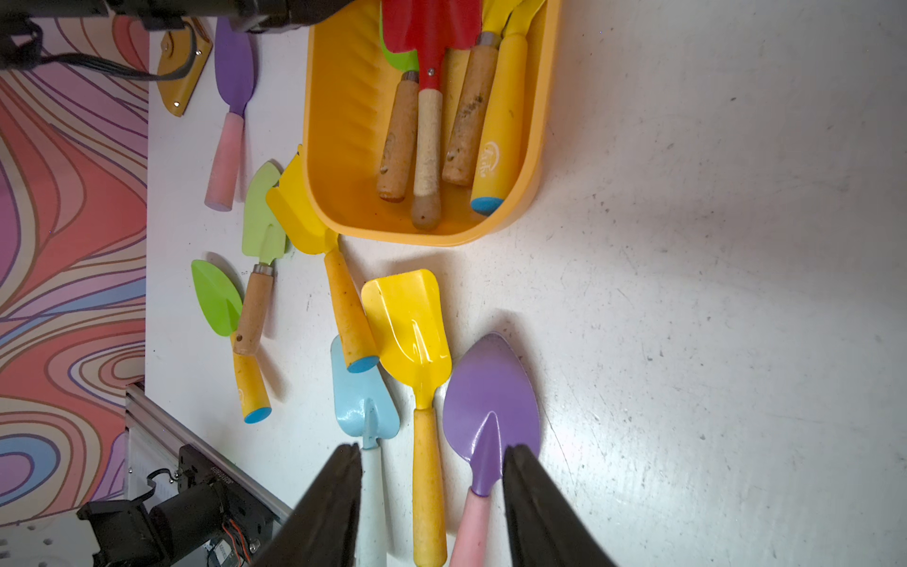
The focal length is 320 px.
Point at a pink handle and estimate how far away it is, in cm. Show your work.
Location: (225, 168)
Endpoints: (216, 210), (235, 113)
Span in the image = sqrt((235 - 216)^2 + (210 - 113)^2) = 99 px
Real span ≈ 10.6 cm
Distance = focal length * real span / span in the image = 320 * 10.6 / 99 = 34.3 cm
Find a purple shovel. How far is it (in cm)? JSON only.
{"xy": [489, 402], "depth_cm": 22.4}
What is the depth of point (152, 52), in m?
0.47
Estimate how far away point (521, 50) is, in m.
0.20
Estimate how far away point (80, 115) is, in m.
0.47
